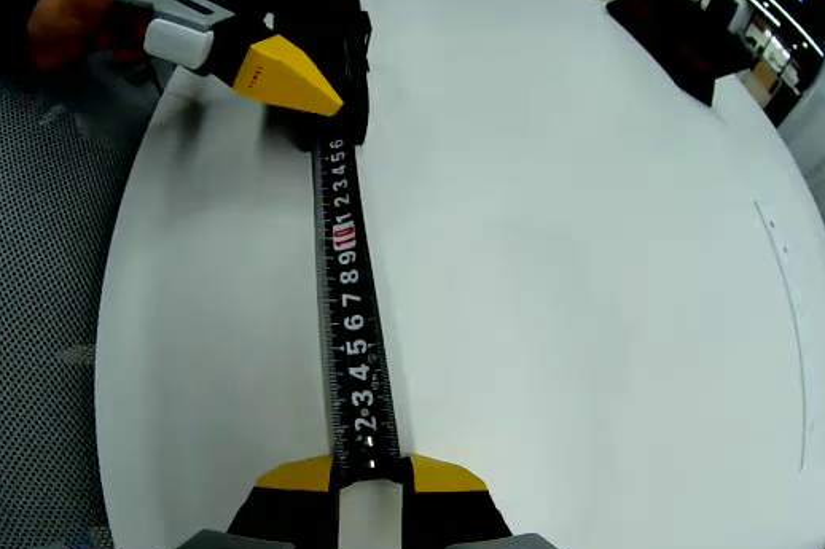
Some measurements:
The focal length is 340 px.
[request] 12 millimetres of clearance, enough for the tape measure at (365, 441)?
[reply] no
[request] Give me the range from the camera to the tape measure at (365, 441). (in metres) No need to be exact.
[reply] Somewhere near 0.11 metres.
